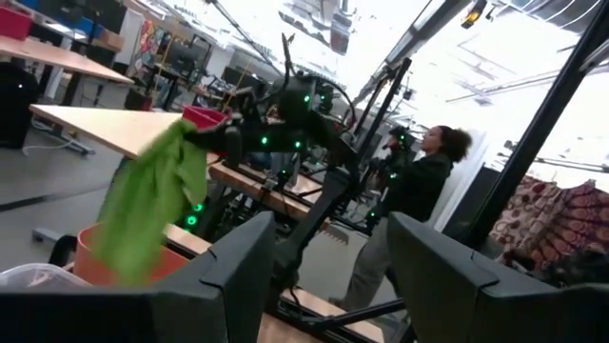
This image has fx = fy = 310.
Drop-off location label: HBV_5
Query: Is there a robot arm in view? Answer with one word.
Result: Yes
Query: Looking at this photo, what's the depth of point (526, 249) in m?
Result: 2.64 m
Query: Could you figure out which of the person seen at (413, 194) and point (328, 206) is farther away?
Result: the person seen at (413, 194)
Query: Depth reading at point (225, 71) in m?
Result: 5.12 m
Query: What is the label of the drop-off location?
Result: The drop-off location label is HBV_5.
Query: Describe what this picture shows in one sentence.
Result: In a workshop-like room with tables, a black robot arm holds a green cloth above a reddish-orange container while a person stands in the background.
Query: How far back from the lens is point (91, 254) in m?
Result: 0.52 m
